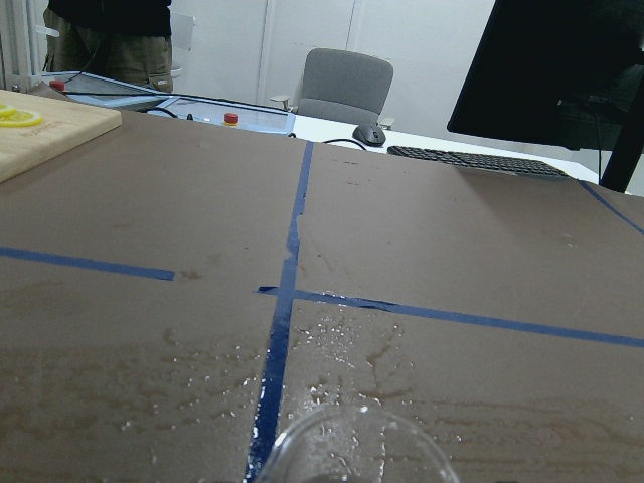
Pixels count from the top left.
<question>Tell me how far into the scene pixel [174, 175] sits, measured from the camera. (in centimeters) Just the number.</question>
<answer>44.9</answer>
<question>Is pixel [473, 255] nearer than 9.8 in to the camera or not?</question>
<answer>Nope.</answer>
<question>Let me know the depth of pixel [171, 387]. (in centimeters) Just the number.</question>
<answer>21.2</answer>
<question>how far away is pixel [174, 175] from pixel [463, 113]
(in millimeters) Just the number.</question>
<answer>455</answer>
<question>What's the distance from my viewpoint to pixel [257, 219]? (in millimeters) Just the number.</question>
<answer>392</answer>
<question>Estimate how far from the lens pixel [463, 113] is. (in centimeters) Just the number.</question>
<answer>70.3</answer>
